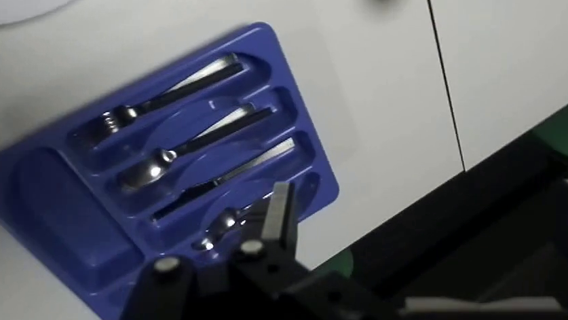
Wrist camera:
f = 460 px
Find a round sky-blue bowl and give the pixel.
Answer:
I'd need a view that shows the round sky-blue bowl, and this one doesn't.
distance camera point (557, 116)
(in centimeters)
Answer:
Roughly 92.8 cm.
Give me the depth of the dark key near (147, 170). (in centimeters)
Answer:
I'd need a view that shows the dark key, and this one doesn't.
Judging by depth only, is point (518, 23) nearer to the viewer than the spoon near (146, 172)?
Answer:
Nope
Give the pixel coordinates of the knife.
Answer:
(231, 176)
How far off is the tray near (73, 206) from whoever took this picture? (in centimeters)
Answer:
Around 57.6 cm.
depth of point (524, 41)
(in centimeters)
Answer:
Around 72.6 cm.
